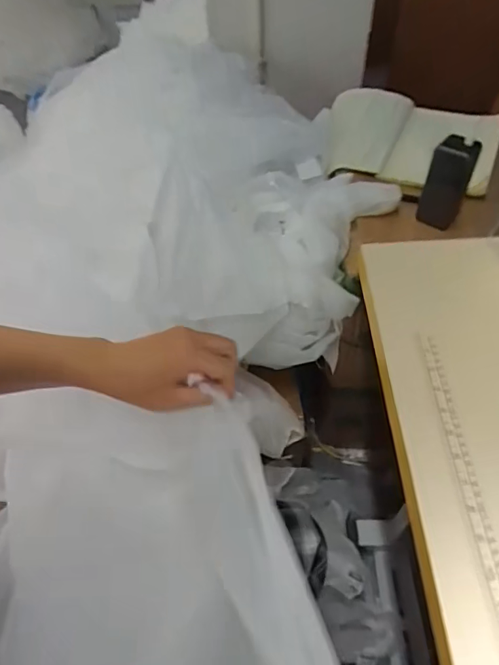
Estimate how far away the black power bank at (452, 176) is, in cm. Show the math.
Edge pixels: (463, 136), (431, 227)
Real size ≈ 15.1 cm
Size in pixels = sqrt((463 - 431)^2 + (227 - 136)^2) = 96 px
Focal length ≈ 460 px
Distance from the camera = focal length * real size / size in pixels = 460 * 15.1 / 96 = 72.4 cm
